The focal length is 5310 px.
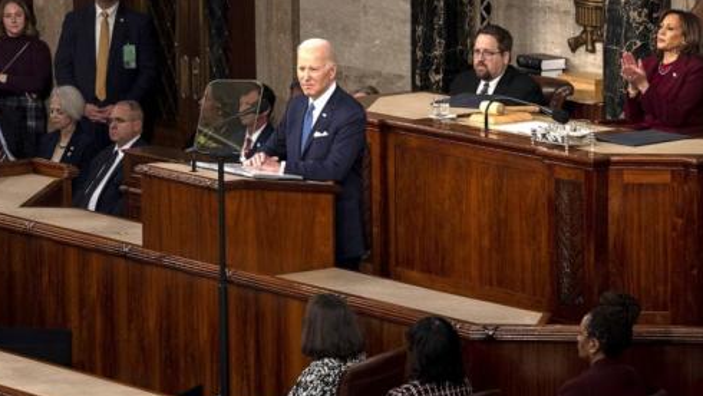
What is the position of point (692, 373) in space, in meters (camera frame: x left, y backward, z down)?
(-1.22, -18.94, 0.63)

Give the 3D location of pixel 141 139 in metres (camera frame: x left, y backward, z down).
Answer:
(1.08, -27.16, -0.30)

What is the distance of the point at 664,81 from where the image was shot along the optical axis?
81.3 feet

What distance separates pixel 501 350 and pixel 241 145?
1.66 meters

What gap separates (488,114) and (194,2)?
11.2 metres

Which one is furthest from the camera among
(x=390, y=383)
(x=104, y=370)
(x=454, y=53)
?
(x=454, y=53)

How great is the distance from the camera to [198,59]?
1288 inches

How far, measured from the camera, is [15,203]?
2464 cm

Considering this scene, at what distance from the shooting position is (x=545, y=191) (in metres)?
20.8

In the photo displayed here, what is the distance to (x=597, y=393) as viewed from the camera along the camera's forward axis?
1790 cm

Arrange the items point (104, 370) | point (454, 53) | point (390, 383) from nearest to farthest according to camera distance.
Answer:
point (390, 383) < point (104, 370) < point (454, 53)

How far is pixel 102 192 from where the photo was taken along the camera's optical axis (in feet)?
84.8

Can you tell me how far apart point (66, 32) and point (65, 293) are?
25.0ft

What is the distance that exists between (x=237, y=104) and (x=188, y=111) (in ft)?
41.3

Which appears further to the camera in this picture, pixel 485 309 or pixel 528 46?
pixel 528 46

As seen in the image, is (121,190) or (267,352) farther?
(121,190)

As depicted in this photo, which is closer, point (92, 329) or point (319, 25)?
point (92, 329)

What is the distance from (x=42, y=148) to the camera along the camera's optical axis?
89.0 ft

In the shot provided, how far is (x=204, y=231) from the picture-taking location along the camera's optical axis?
2154 cm

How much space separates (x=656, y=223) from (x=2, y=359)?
8.87ft

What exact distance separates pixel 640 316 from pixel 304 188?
5.53 feet

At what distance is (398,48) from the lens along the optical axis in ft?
98.7

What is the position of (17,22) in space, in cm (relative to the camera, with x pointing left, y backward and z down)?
(188, -2996, -99)
